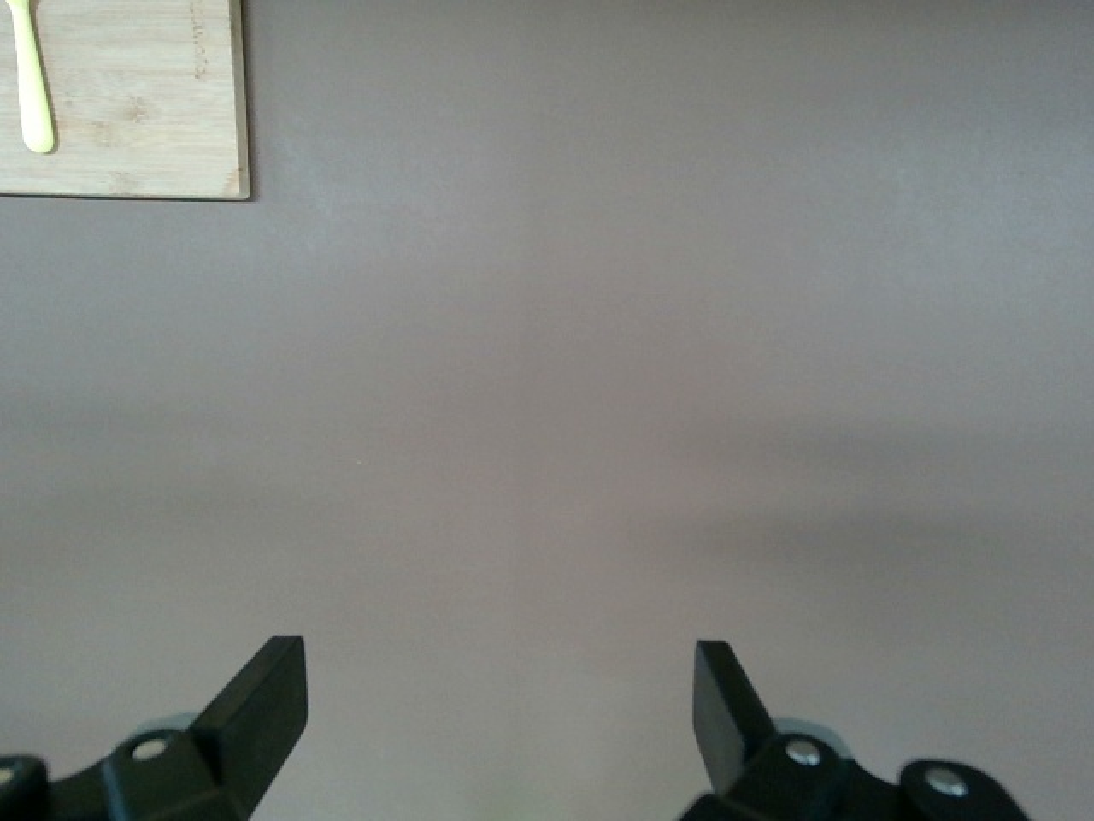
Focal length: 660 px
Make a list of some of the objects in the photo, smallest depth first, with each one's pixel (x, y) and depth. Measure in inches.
wooden cutting board: [147, 96]; 20.4 in
light green utensil: [38, 132]; 20.6 in

